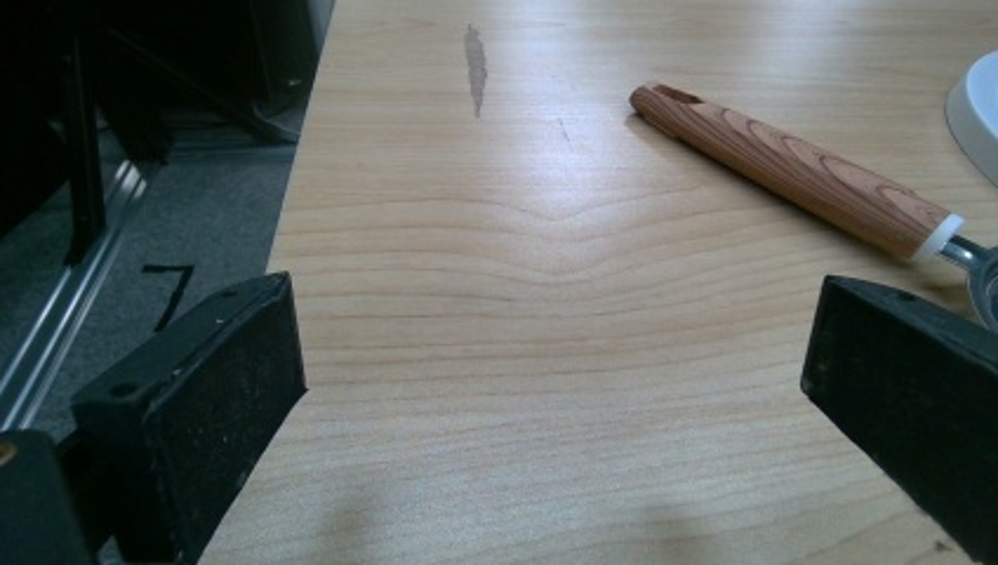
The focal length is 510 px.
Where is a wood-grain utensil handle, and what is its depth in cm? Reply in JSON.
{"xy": [843, 194], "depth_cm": 16.6}
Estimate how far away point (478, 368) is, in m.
0.14
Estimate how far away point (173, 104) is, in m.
1.29
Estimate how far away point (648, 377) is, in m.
0.14
